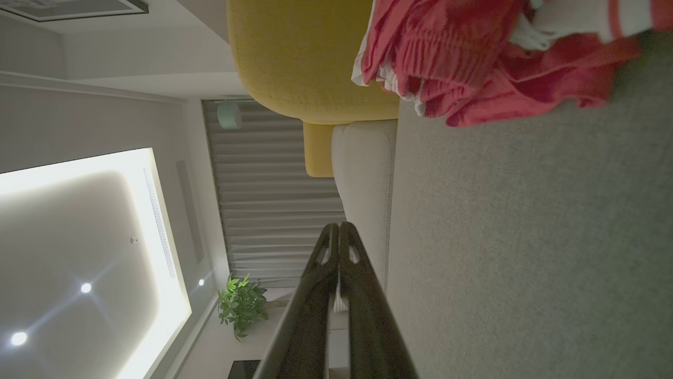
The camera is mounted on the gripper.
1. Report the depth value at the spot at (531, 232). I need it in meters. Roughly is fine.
About 0.14m.
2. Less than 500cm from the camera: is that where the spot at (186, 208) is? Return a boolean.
True
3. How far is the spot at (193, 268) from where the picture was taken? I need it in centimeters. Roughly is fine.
About 390cm.
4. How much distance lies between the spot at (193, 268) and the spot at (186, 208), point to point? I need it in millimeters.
About 934mm.
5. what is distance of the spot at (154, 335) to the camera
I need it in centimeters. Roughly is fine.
About 297cm.
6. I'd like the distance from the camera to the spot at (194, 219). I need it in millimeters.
About 3966mm.
